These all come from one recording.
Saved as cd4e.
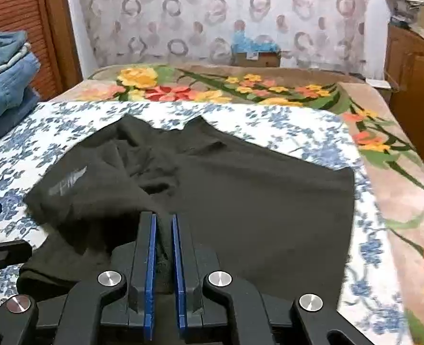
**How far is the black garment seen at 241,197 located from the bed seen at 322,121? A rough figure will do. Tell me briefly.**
22 centimeters or so.

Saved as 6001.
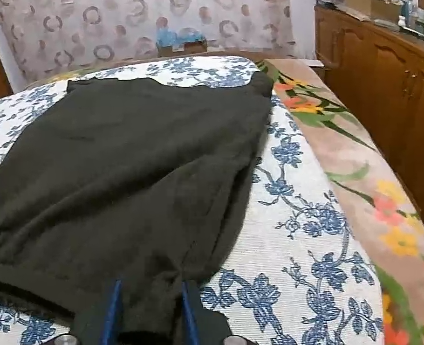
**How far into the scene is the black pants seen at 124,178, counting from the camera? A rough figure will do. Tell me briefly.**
Depth: 20 centimeters.

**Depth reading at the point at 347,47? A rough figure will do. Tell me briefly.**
Looks like 157 centimeters.

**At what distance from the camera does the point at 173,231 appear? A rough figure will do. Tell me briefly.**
Depth: 16 centimeters.

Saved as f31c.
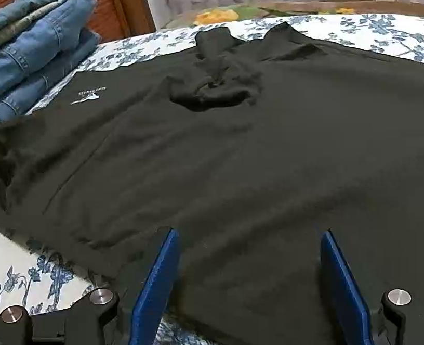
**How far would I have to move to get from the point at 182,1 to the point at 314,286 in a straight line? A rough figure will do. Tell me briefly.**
Straight line: 246 centimeters.

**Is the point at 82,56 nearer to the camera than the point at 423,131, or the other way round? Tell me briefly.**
It looks like the point at 423,131 is nearer.

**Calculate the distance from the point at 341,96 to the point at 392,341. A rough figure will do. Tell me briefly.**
Around 20 centimeters.

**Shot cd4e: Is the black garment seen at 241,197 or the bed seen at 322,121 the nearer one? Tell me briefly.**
That's the black garment.

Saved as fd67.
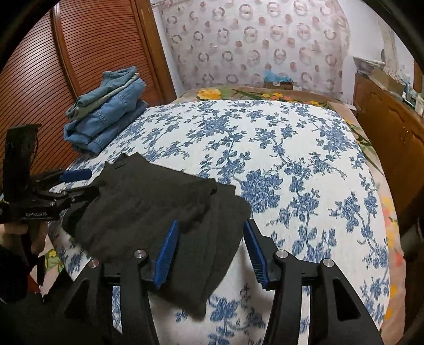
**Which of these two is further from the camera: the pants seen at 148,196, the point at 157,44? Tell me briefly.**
The point at 157,44, it's more distant.

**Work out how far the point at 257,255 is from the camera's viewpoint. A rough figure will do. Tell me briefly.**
Approximately 8 centimeters.

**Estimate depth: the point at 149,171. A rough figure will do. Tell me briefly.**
Roughly 21 centimeters.

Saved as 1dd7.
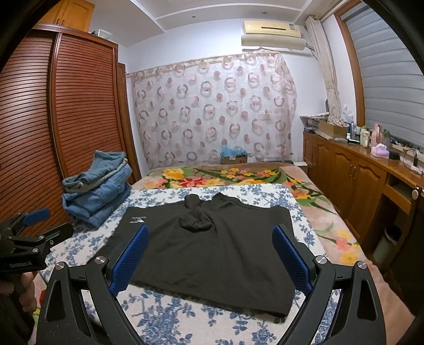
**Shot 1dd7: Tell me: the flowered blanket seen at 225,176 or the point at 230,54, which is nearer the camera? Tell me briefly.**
Going with the flowered blanket seen at 225,176.

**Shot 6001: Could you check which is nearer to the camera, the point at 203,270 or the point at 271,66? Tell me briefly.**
I'd say the point at 203,270.

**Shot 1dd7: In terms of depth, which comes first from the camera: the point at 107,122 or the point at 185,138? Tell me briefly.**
The point at 107,122 is in front.

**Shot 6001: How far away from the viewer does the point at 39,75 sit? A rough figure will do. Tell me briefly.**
203 centimeters or so.

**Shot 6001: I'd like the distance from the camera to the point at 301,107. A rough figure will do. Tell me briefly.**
About 93 centimeters.

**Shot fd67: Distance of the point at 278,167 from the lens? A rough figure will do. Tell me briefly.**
The point at 278,167 sits about 20 centimeters away.

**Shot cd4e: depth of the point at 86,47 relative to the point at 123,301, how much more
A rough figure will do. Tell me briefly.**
Around 212 centimeters, I think.

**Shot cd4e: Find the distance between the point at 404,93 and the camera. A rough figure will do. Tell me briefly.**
About 163 centimeters.

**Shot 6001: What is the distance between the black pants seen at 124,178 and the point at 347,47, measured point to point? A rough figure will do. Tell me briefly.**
Approximately 185 centimeters.

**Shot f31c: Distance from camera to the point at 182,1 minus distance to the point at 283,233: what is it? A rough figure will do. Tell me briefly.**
That's about 204 centimeters.

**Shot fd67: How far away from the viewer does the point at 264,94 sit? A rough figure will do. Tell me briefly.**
The depth is 112 centimeters.

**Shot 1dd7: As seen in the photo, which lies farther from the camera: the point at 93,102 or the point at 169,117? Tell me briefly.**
The point at 169,117, by depth.

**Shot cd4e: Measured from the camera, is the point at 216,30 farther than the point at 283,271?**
yes

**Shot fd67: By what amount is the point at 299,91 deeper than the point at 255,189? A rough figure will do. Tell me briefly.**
It's 93 centimeters deeper.

